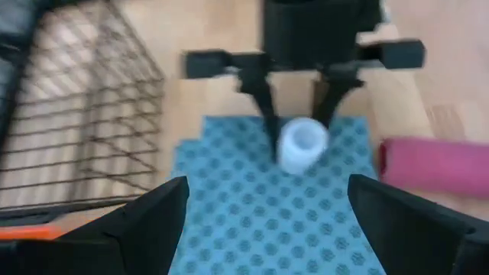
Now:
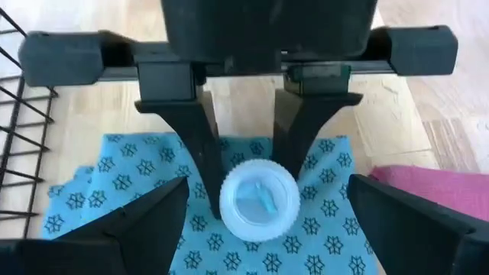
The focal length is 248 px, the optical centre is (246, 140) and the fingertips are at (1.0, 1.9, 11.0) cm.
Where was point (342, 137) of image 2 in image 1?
[360, 116]
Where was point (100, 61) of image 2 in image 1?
[221, 65]
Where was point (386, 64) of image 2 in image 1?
[379, 62]
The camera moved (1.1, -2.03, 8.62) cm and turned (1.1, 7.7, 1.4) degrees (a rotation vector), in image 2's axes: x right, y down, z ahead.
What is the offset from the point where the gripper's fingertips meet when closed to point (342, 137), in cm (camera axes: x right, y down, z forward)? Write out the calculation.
Same point in image 1: (360, 116)
Lens distortion: small
Without the rotation = (360, 116) rotated by (-1.1, -7.7, -1.4) degrees = (321, 120)
Disparity in x = 321 - 342 = -21 px
Pixels from centre = 321 - 246 = 75 px
Depth = (focal length × move right - pixels from centre × move ahead) / disparity = (248 × 1.1 - 75 × 8.62) / (-21) = (272.8 - 646.5) / (-21) = -373.7 / (-21) = 17.8 cm
Right of the camera = (x - centre x) × depth / focal length = (342 - 246) × 17.8 / 248 = 6.9 cm
Down from the camera = (y - centre y) × depth / focal length = (137 - 140) × 17.8 / 248 = -0.2 cm
From the fingertips = (right, down, depth) - fingertips = (6.9, -0.2, 17.8) - (1.0, 1.9, 11.0) = (5.9, -2.1, 6.8) cm
Between the fingers? no
